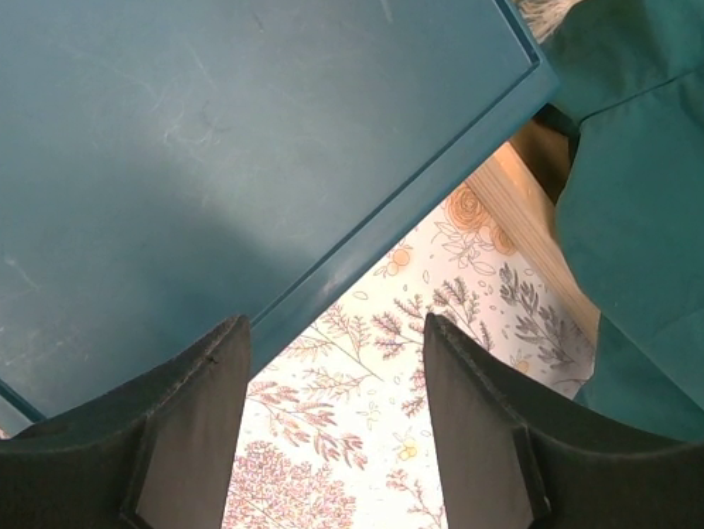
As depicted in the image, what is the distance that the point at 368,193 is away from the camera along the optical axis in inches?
7.86

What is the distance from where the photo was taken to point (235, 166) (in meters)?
0.183

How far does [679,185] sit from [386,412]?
235 millimetres

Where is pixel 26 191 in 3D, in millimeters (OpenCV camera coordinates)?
(-98, -22, 163)

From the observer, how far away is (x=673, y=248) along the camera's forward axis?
27.6cm

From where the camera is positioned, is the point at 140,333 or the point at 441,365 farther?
the point at 140,333

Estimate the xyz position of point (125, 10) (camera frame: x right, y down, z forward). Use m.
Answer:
(-0.069, -0.078, 0.166)

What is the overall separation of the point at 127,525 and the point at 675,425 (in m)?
0.351

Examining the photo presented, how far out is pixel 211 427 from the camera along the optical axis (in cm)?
10.4

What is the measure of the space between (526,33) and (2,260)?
19.8 cm

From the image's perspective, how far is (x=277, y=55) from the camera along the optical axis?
18.3 cm

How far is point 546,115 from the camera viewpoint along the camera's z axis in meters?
0.400

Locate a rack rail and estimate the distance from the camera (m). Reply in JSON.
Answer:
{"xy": [525, 212], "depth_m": 0.366}

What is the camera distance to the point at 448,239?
39.8 centimetres

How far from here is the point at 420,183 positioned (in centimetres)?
20.4

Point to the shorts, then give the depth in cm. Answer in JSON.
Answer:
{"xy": [680, 135], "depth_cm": 26.3}

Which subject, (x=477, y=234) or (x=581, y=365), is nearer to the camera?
(x=477, y=234)

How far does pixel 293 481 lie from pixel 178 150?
0.275 m

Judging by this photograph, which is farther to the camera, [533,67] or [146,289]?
[533,67]
